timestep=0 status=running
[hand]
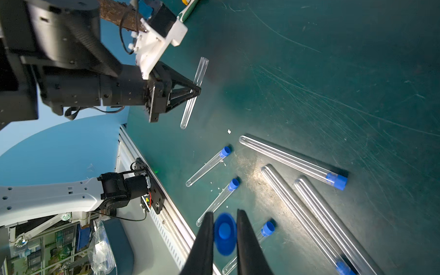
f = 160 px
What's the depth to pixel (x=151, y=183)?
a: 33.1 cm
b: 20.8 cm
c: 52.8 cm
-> c
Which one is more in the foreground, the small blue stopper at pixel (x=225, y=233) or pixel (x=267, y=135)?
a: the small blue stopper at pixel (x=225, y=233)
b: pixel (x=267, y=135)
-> a
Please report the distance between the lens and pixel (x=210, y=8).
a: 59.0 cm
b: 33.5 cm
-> b
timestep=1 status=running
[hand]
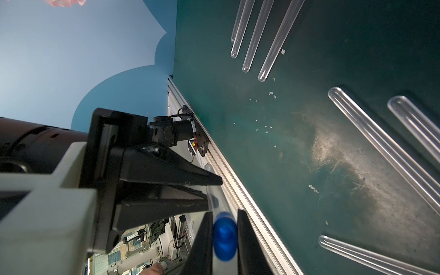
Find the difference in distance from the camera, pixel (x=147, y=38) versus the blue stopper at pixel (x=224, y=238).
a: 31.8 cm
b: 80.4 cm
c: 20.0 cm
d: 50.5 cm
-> d
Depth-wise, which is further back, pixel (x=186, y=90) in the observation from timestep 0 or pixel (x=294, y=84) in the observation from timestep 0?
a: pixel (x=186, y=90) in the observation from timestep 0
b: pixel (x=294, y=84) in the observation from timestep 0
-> a
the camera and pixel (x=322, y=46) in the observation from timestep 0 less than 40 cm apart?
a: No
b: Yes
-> b
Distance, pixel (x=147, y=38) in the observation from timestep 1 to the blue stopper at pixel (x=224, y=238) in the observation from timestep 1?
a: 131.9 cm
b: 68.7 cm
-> b
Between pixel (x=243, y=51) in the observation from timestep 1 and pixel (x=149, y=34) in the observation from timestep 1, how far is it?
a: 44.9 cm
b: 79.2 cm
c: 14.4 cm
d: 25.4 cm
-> a
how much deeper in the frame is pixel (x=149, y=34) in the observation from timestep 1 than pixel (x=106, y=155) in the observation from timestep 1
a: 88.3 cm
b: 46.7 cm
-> b
